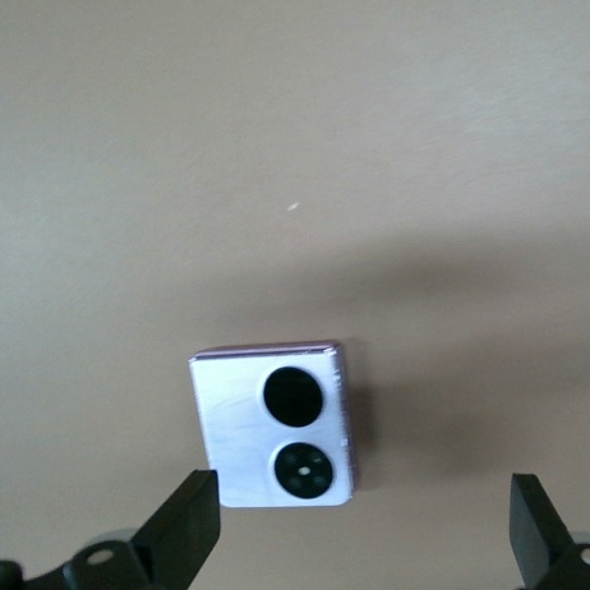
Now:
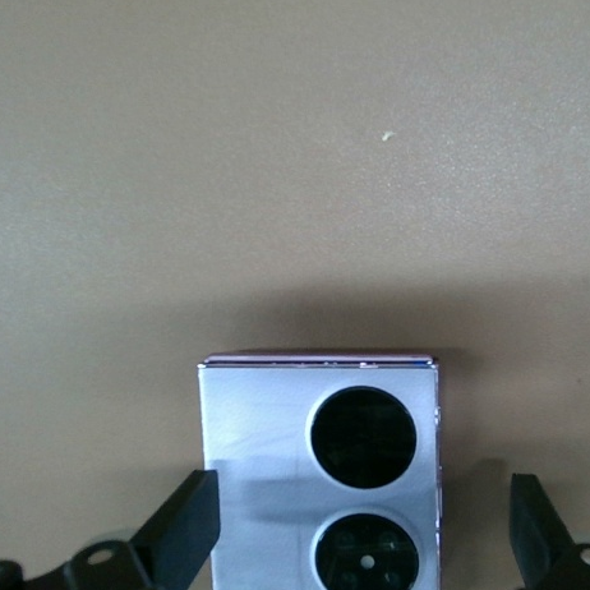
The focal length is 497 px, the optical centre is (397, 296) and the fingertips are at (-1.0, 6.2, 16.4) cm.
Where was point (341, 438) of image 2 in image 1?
[280, 396]
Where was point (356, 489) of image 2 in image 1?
[292, 428]
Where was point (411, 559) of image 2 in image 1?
[330, 468]
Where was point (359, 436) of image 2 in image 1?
[291, 394]
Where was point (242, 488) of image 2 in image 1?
[224, 431]
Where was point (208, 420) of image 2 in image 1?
[201, 392]
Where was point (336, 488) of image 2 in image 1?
[280, 428]
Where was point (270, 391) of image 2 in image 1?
[235, 372]
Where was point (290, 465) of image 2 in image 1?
[252, 416]
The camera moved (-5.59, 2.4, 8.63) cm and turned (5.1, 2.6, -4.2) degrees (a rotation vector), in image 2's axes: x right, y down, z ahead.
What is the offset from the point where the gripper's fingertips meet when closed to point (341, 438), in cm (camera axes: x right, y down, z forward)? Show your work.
Same point in image 1: (280, 396)
Lens distortion: small
With the camera's turn undone = (280, 396) rotated by (-5.1, -2.6, 4.2) degrees = (244, 434)
Shift in x = 244 - 341 = -97 px
Pixels from centre = 244 - 397 = -153 px
Depth = (focal length × move right - pixels from centre × move ahead) / shift = (497 × (-5.59) - (-153) × 8.63) / (-97) = (-2778.23 - (-1320.39)) / (-97) = -1457.84 / (-97) = 15.0 cm
Right of the camera = (x - centre x) × depth / focal length = (341 - 397) × 15.0 / 497 = -1.7 cm
Down from the camera = (y - centre y) × depth / focal length = (438 - 296) × 15.0 / 497 = 4.3 cm
From the fingertips = (right, down, depth) - fingertips = (-1.7, 4.3, 15.0) - (-1.0, 6.2, 16.4) = (-0.7, -1.9, -1.4) cm
Between the fingers? no
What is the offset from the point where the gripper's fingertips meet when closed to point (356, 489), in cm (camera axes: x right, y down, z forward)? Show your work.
Same point in image 1: (292, 428)
Lens distortion: small
With the camera's turn undone = (292, 428) rotated by (-5.1, -2.6, 4.2) degrees = (253, 469)
Shift in x = 253 - 356 = -103 px
Pixels from centre = 253 - 397 = -144 px
Depth = (focal length × move right - pixels from centre × move ahead) / shift = (497 × (-5.59) - (-144) × 8.63) / (-103) = (-2778.23 - (-1242.72)) / (-103) = -1535.51 / (-103) = 14.9 cm
Right of the camera = (x - centre x) × depth / focal length = (356 - 397) × 14.9 / 497 = -1.2 cm
Down from the camera = (y - centre y) × depth / focal length = (489 - 296) × 14.9 / 497 = 5.8 cm
From the fingertips = (right, down, depth) - fingertips = (-1.2, 5.8, 14.9) - (-1.0, 6.2, 16.4) = (-0.2, -0.4, -1.5) cm
Between the fingers? yes
